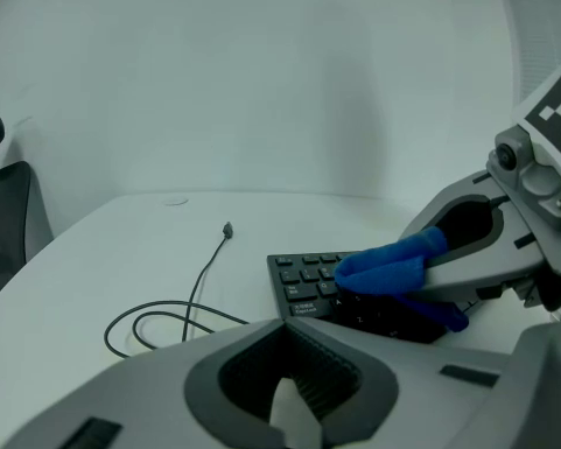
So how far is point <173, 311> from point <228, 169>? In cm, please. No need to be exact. It comes to 39 cm.
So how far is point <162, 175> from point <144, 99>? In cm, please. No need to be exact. It comes to 20 cm.
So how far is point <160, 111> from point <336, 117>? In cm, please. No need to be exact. It comes to 46 cm.
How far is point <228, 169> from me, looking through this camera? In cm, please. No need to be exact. Around 45 cm.
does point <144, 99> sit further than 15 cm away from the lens yes
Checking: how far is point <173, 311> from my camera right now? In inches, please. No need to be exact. Looks like 5 in.
